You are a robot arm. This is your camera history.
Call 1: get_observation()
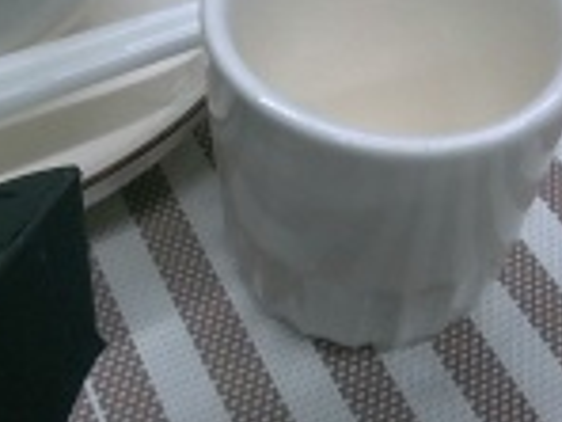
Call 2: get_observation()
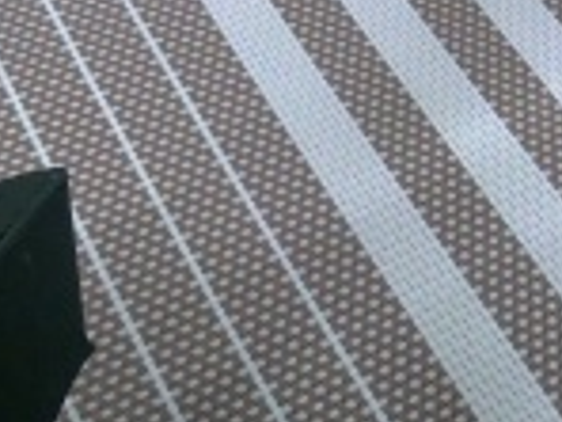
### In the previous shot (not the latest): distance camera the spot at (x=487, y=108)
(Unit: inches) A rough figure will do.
6 inches

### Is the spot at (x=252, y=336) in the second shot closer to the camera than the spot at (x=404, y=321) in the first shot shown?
yep

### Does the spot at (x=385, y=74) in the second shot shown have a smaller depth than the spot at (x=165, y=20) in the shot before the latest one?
yep

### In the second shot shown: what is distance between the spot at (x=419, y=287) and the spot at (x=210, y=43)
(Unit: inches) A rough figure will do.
2 inches

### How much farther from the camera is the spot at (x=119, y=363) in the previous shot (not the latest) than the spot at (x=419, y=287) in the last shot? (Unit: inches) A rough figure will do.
2 inches

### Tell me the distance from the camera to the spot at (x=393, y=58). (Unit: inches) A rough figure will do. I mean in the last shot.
6 inches

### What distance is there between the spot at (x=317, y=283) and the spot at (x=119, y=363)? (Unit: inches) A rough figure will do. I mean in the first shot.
2 inches

